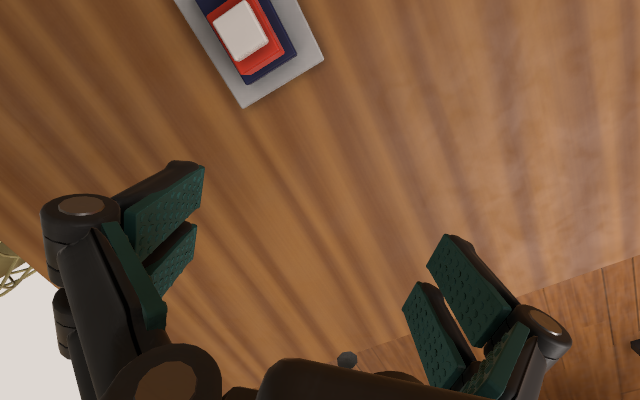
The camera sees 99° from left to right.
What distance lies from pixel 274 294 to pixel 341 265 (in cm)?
10.1

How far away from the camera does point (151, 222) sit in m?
0.086

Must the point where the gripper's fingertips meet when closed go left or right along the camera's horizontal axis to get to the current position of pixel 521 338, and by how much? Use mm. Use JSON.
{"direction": "right", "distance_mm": 59}

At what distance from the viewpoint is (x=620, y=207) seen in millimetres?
308

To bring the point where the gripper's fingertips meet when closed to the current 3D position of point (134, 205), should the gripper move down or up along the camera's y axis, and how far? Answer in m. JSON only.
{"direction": "up", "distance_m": 0.021}

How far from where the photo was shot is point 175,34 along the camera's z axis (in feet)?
0.801

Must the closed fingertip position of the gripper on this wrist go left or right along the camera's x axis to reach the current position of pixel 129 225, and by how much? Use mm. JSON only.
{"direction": "left", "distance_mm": 52}

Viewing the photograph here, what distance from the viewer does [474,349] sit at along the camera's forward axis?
1517 millimetres

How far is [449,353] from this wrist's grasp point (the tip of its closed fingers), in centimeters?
7.0

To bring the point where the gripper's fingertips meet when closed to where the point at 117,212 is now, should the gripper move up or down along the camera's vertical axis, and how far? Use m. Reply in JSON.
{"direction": "up", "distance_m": 0.019}

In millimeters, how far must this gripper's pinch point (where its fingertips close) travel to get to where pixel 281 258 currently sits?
220

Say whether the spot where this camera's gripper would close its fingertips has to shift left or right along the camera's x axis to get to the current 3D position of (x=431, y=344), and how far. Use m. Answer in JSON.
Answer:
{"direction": "right", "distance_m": 0.050}

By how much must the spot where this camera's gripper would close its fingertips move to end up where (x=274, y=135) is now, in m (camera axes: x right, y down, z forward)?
(-0.044, -0.088, 0.146)

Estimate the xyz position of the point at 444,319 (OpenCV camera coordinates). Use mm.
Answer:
(54, 52, 120)

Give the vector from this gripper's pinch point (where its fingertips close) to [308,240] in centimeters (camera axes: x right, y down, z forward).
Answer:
(-1.1, 2.7, 19.7)

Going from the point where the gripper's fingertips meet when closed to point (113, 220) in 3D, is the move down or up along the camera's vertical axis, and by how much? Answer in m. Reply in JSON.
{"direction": "up", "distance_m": 0.017}

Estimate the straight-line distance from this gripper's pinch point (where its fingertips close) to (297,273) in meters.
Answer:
0.231

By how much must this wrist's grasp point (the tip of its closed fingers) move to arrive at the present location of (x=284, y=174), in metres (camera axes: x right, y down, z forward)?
(-0.036, -0.050, 0.163)

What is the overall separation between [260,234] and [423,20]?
270mm

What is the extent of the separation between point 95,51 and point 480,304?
1.145 feet
